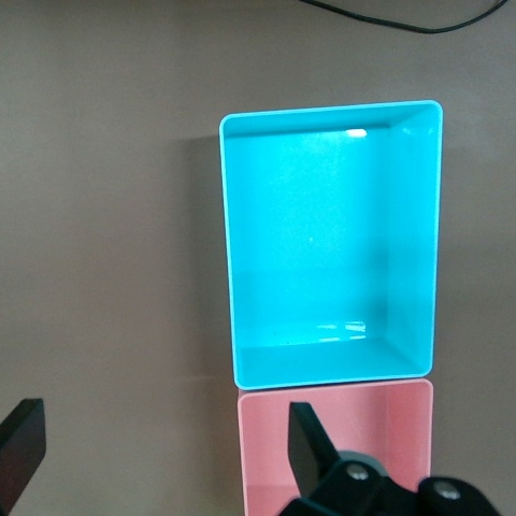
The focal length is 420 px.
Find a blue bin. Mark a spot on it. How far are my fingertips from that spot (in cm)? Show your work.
Where the fingertips would meet: pixel (170, 411), depth: about 16.4 cm
Blue bin: pixel (332, 187), depth: about 55.4 cm
Ahead = object depth - fingertip depth = 55.4 - 16.4 = 39.0 cm
Right of the fingertips: about 19.0 cm
Down from the fingertips: about -15.6 cm
Distance = sqrt(ahead^2 + right^2 + down^2) = sqrt(39.0^2 + 19.0^2 + (-15.6)^2) = 46.1 cm
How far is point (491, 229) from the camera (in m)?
0.56
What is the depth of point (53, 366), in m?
0.60
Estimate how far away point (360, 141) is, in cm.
54.3
